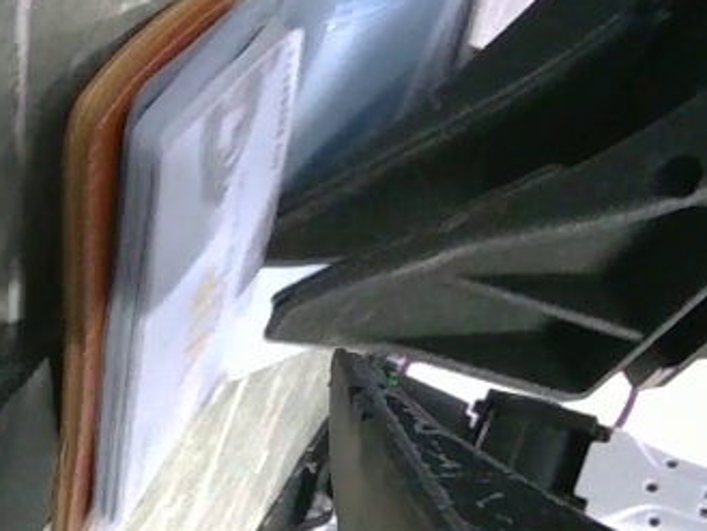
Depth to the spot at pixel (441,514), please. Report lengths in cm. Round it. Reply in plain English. About 8cm from the camera.
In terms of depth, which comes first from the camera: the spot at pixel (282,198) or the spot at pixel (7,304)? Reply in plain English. The spot at pixel (7,304) is in front.
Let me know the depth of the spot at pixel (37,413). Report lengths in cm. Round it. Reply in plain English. Its depth is about 12cm.
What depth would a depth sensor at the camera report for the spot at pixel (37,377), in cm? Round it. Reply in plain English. That's 12cm.
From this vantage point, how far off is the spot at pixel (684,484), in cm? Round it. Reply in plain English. 53cm from the camera.
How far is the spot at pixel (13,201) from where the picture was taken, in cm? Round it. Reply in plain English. I'd say 12cm.
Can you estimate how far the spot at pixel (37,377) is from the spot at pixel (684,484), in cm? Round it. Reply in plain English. I get 48cm.
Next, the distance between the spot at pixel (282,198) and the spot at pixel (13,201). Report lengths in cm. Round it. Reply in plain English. They're about 8cm apart.
